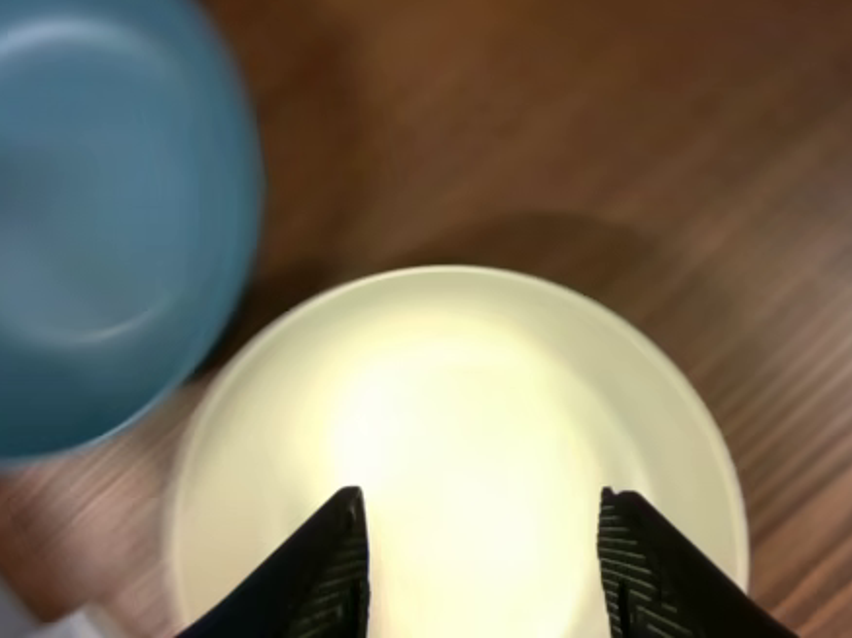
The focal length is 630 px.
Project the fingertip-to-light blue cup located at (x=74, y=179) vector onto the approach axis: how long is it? approx. 192 millimeters
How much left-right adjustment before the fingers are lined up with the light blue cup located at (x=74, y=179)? left by 185 millimeters
